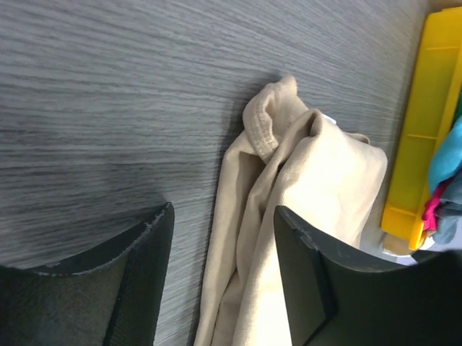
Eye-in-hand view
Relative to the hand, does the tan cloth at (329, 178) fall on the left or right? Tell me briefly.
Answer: My answer: right.
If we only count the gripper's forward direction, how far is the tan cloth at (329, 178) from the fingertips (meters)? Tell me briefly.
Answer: Roughly 0.043 m.
